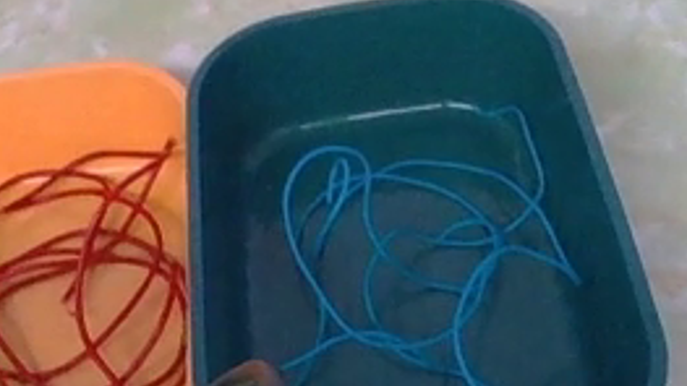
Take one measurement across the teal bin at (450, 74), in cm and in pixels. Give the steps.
True size ≈ 16.4 cm
Edges: (193, 295), (630, 233)
Size in the image = √((630 - 193)² + (295 - 233)²) = 441 px
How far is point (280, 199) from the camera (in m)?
0.49
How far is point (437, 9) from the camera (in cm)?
46.1
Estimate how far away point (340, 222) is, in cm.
47.7
